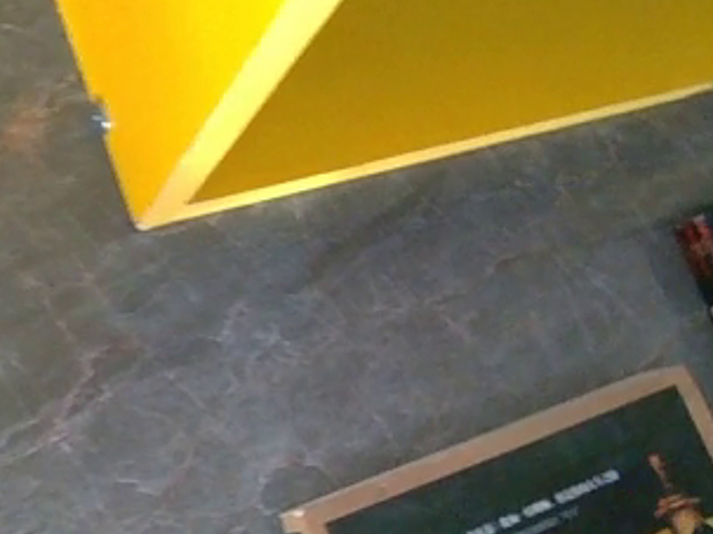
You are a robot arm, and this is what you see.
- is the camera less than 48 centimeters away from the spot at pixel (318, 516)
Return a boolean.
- True
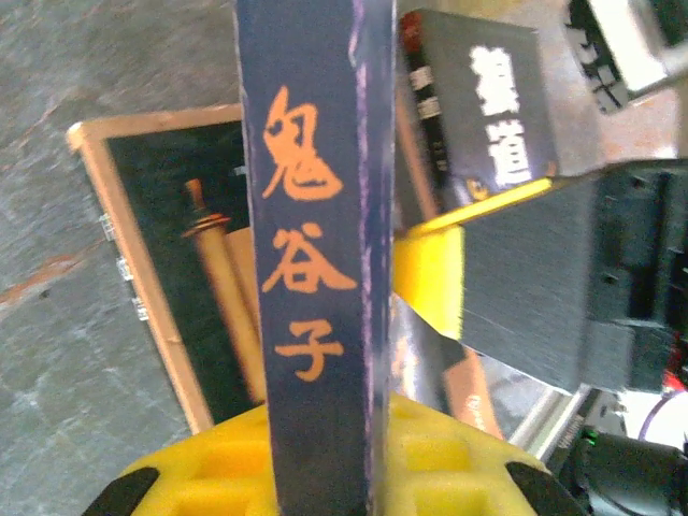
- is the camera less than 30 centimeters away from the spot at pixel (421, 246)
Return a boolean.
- True
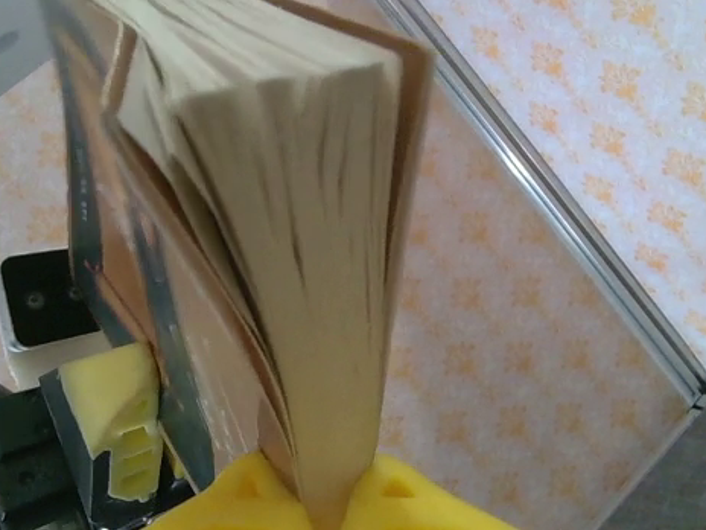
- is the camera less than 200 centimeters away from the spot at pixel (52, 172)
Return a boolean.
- True
